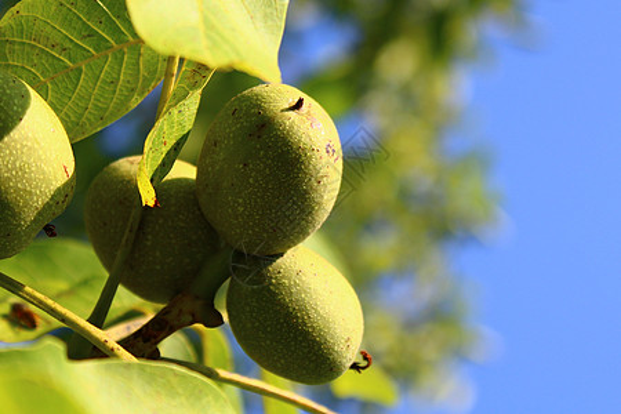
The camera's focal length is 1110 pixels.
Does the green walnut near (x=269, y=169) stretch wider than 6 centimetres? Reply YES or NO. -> NO
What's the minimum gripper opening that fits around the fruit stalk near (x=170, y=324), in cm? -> The true width of the fruit stalk near (x=170, y=324) is 0.8 centimetres.
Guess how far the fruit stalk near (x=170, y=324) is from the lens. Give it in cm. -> The fruit stalk near (x=170, y=324) has a depth from the camera of 31.6 centimetres.
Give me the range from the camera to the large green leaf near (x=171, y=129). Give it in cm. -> The large green leaf near (x=171, y=129) is at a depth of 29.0 centimetres.
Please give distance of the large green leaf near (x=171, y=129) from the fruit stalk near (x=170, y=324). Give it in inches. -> Straight-line distance, the large green leaf near (x=171, y=129) to the fruit stalk near (x=170, y=324): 2.4 inches.
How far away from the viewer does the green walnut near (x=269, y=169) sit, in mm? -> The green walnut near (x=269, y=169) appears at a camera distance of 301 millimetres.
